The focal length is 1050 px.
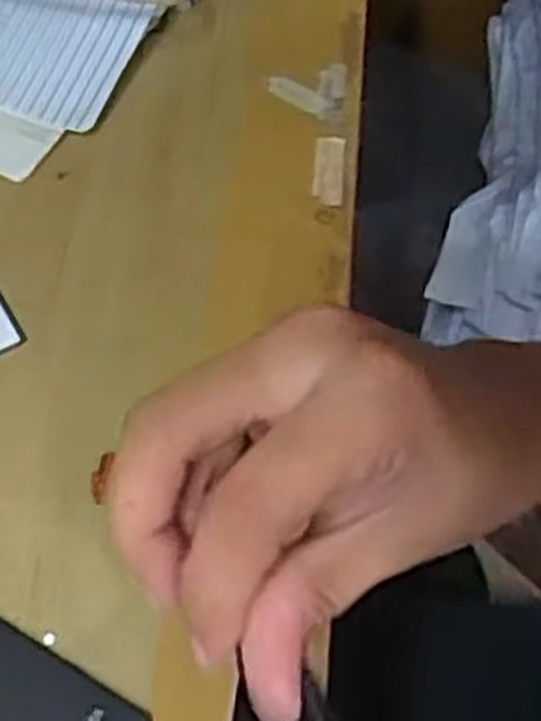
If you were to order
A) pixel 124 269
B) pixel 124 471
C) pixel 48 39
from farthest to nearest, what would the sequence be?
pixel 48 39, pixel 124 269, pixel 124 471

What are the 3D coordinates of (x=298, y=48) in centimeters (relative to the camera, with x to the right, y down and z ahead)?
(1.4, -14.5, 47.9)

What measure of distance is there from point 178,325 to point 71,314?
41 mm

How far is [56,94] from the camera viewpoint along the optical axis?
17.44 inches

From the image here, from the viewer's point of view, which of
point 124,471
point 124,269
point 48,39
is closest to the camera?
point 124,471

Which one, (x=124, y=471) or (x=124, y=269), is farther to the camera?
(x=124, y=269)

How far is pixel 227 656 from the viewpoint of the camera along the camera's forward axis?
22.3 cm

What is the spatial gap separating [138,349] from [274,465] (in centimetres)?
18.5

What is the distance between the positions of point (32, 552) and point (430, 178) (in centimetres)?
80.7

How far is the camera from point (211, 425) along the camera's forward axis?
22.0 centimetres

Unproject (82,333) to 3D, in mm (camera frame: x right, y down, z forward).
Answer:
(-70, -10, 388)

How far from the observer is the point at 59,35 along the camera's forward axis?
45.0cm

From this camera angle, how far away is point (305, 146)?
0.447 metres

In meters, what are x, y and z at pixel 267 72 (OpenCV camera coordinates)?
(-0.001, -0.131, 0.468)

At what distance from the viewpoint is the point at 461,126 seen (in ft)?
3.710

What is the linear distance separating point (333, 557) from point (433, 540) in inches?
0.96

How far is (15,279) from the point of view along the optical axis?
0.396m

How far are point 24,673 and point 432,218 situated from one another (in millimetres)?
793

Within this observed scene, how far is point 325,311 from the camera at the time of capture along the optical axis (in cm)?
22.9

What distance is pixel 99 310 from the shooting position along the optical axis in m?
0.393
